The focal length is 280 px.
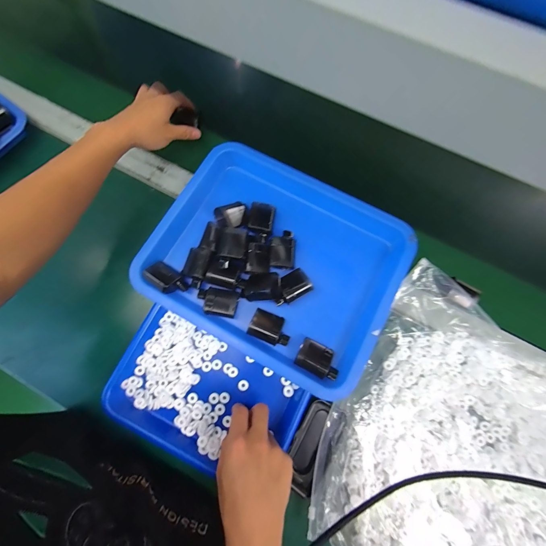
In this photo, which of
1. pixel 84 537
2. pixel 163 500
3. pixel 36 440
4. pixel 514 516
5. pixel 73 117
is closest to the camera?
pixel 84 537

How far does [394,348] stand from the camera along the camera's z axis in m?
0.399

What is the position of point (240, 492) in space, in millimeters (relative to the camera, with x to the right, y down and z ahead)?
(-33, 218, 274)

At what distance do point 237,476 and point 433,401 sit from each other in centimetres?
27.5

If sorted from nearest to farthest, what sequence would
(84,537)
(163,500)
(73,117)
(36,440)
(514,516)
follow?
1. (84,537)
2. (36,440)
3. (163,500)
4. (514,516)
5. (73,117)

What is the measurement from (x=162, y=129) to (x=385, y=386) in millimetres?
490

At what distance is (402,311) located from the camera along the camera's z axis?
0.402 metres

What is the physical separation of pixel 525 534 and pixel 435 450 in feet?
0.469

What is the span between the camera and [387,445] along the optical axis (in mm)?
357

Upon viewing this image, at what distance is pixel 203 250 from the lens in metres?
0.385

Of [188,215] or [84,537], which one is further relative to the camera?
[188,215]

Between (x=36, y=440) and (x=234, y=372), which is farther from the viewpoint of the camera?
(x=234, y=372)

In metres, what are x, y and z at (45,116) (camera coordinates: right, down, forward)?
(-0.413, -0.283, 0.500)

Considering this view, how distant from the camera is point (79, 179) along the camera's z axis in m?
0.343

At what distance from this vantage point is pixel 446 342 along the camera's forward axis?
396 millimetres

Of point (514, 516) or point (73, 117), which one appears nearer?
point (514, 516)

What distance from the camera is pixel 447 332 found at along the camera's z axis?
0.403 metres

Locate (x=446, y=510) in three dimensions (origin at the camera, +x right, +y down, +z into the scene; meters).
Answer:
(0.218, 0.298, 0.346)

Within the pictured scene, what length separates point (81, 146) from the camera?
0.343 m

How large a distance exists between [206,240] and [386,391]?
325 millimetres

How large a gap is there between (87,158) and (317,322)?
0.370m

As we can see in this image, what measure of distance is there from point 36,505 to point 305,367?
265 mm

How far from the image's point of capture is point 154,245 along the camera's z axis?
0.382 m
